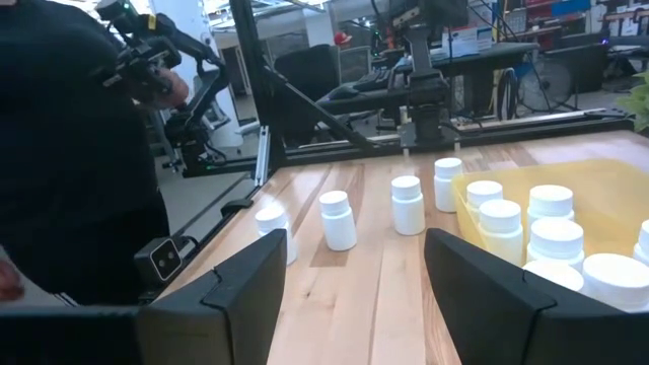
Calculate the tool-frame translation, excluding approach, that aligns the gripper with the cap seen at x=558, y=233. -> 17.7 centimetres to the right, then 7.4 centimetres down
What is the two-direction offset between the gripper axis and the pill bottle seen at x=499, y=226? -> 15.3 centimetres to the right, then 9.1 centimetres down
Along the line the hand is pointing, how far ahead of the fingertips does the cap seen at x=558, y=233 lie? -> 13.8 centimetres
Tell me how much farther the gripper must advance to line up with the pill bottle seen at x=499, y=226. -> 18.2 centimetres
